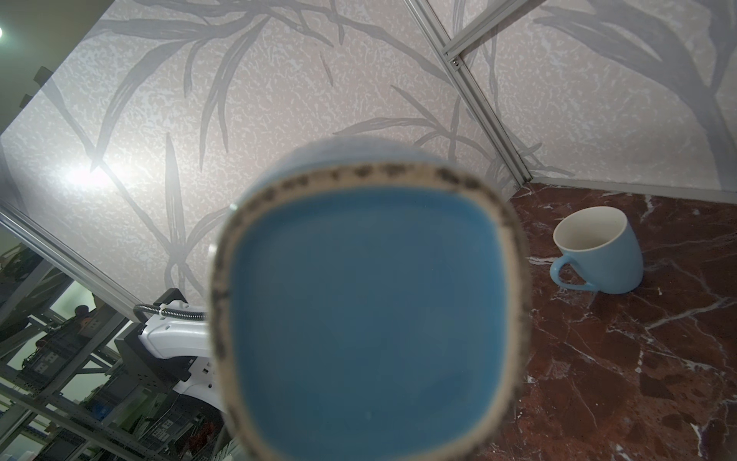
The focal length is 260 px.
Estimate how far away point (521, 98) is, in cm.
58.6
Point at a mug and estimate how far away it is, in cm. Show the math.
Pixel: (605, 272)
Endpoints: (594, 291), (602, 206)
Size in pixels = sqrt((602 - 594)^2 + (291 - 206)^2) = 85 px
Real size: about 11.9 cm
Depth = focal length * real size / size in pixels = 260 * 11.9 / 85 = 36.4 cm
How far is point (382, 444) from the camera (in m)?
0.062
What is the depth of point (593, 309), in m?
0.391
